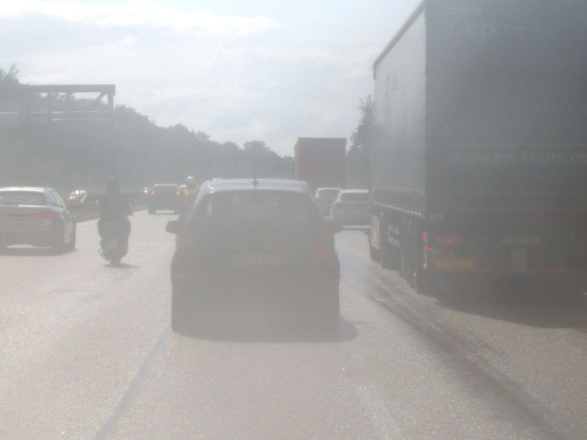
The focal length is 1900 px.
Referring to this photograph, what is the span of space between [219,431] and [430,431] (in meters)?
1.31

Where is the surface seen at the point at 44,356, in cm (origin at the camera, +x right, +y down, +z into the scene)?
(-222, 121, 1688)

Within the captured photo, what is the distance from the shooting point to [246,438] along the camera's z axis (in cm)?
1165

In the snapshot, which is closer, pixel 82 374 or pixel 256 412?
pixel 256 412

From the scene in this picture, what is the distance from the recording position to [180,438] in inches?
449

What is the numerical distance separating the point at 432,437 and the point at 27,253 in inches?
1186

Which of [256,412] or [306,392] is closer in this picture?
[256,412]

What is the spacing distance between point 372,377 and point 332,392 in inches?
51.3

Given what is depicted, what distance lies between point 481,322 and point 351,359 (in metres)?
4.96

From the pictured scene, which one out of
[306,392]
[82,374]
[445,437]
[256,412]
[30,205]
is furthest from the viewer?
[30,205]

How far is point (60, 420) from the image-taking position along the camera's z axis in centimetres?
1234

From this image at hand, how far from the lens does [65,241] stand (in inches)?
1604

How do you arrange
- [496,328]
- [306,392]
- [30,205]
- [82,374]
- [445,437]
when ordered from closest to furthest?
[445,437]
[306,392]
[82,374]
[496,328]
[30,205]

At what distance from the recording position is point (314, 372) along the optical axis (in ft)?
51.1

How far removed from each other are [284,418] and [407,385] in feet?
7.86

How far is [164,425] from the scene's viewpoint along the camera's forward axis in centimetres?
1208

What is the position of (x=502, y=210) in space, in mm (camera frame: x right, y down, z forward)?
(2623, -114, 23860)

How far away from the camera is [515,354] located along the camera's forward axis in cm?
1743

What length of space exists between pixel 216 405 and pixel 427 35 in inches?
433

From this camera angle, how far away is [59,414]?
12615 mm

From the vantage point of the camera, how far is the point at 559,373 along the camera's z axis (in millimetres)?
15644

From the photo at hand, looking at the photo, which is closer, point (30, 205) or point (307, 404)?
point (307, 404)

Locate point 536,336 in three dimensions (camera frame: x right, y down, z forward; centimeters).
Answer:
(249, 119, 1947)
